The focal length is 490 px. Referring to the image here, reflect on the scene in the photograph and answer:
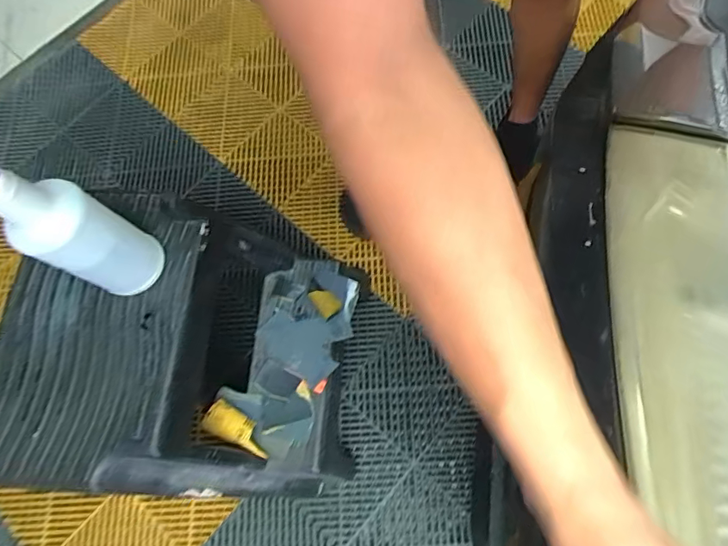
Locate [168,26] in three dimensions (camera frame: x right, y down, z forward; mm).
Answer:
(-523, -667, 1390)

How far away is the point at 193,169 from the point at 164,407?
0.74 meters

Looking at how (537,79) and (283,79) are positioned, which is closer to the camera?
(537,79)

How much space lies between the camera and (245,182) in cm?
118.6

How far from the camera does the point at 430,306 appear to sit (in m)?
0.25

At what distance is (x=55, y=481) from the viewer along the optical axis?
0.60 metres

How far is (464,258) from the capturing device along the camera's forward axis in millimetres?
236

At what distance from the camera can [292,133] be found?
1.23 m

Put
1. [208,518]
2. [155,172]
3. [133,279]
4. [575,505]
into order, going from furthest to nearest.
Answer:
[155,172]
[208,518]
[133,279]
[575,505]

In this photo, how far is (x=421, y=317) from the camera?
0.872 ft

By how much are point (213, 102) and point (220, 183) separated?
9.73 inches

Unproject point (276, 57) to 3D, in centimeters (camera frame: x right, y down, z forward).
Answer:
(-22.1, -55.8, 130.3)

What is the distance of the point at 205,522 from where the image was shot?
0.94 metres

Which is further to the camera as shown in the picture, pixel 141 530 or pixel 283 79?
pixel 283 79

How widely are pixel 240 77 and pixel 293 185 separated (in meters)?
0.36

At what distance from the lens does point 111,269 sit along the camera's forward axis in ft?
1.98

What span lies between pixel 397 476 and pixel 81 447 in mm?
525

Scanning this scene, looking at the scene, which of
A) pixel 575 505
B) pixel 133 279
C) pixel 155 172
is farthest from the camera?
pixel 155 172

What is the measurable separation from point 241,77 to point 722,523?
4.390ft

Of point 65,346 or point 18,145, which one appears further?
point 18,145

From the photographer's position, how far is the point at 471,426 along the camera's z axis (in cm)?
92.6

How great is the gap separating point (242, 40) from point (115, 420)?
3.557ft

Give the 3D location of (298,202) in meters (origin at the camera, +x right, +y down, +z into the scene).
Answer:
(-0.148, -0.163, 1.164)
